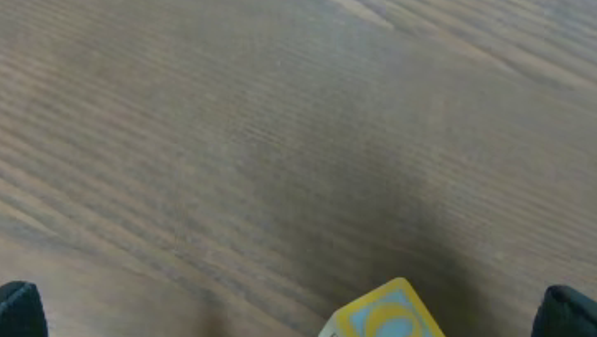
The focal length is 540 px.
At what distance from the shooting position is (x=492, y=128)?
0.896 ft

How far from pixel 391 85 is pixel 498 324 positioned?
12.4cm

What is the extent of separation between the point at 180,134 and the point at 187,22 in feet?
0.237

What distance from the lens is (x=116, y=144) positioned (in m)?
0.233

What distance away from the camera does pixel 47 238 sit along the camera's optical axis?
20.7 centimetres

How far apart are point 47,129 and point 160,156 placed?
52 mm

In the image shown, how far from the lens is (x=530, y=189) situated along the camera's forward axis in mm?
257

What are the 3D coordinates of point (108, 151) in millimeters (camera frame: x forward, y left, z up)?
(231, 83, 8)

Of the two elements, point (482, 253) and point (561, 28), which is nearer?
point (482, 253)

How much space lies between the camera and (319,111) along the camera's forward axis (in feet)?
0.855

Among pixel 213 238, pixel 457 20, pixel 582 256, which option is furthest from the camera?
pixel 457 20

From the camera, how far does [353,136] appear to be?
256 millimetres

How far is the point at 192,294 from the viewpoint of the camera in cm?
20.5

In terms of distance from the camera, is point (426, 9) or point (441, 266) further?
point (426, 9)

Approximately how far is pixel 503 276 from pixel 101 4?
9.30 inches

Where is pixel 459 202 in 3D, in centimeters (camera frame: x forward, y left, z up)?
(24.6, -7.3, -1.5)

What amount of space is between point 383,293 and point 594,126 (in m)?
0.176

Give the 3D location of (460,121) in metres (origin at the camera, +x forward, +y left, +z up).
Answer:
(0.272, -0.082, 0.024)

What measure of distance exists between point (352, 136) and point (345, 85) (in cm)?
3.1

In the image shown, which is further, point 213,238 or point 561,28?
point 561,28

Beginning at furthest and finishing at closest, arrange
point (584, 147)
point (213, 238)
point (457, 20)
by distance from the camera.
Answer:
point (457, 20), point (584, 147), point (213, 238)

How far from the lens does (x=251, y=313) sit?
0.205 m

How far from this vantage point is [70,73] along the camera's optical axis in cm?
24.9
